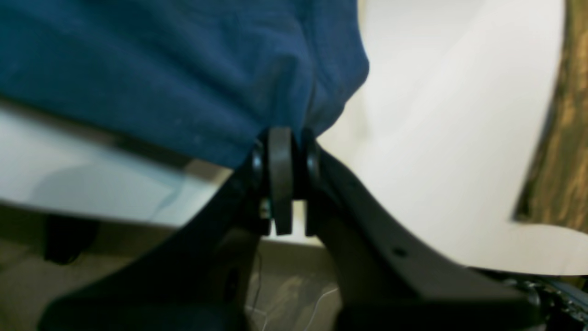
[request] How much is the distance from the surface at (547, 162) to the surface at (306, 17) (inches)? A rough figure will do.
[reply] 12
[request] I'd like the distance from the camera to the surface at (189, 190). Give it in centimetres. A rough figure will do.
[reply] 15
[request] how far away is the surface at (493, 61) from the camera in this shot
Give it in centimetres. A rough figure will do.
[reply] 21
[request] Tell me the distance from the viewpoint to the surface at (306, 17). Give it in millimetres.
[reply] 133
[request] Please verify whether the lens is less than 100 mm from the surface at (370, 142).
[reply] no
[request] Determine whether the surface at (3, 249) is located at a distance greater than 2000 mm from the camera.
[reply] no
